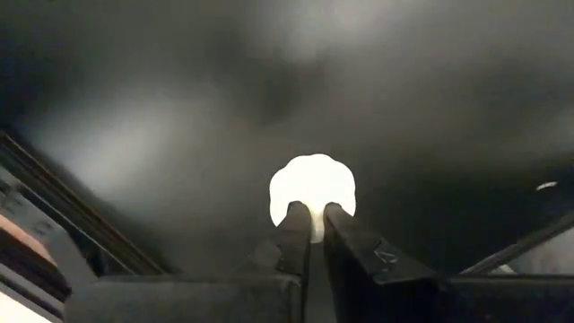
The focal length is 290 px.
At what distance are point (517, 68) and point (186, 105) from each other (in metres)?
0.246

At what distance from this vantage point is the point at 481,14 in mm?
196

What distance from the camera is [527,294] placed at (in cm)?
3.5

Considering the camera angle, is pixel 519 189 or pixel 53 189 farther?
pixel 519 189

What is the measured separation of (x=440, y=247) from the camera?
0.956 feet

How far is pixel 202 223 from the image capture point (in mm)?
227

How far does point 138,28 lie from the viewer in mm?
163

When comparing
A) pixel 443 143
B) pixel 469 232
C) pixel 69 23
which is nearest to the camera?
pixel 69 23

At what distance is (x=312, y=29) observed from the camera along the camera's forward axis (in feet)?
0.592

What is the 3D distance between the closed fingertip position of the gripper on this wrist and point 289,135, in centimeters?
10.7

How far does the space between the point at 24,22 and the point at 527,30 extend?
0.318m

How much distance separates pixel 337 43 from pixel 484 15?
106mm

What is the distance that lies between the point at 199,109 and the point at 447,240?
265mm

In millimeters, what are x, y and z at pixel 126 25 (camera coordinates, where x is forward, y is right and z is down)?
(161, -91, -78)

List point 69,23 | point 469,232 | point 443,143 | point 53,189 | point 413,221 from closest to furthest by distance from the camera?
point 69,23, point 53,189, point 443,143, point 413,221, point 469,232

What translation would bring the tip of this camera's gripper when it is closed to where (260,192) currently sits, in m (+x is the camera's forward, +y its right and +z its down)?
(0.115, -0.032, 0.003)

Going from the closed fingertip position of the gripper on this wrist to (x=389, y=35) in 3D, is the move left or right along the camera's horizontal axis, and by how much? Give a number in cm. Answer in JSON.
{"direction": "right", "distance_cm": 5.6}

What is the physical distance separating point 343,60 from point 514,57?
0.135m

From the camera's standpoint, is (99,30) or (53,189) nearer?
(99,30)

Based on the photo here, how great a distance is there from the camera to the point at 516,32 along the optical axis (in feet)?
0.679

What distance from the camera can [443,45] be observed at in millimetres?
201

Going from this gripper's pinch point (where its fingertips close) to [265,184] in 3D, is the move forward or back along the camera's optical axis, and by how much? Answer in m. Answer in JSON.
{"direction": "forward", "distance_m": 0.113}

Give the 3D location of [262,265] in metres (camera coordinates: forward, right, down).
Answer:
(0.062, -0.006, 0.021)

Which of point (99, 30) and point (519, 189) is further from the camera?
point (519, 189)

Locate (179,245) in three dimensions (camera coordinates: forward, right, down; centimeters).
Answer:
(23.1, -8.8, 6.5)

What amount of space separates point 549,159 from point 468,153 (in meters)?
0.091

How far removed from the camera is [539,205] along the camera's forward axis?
0.293m
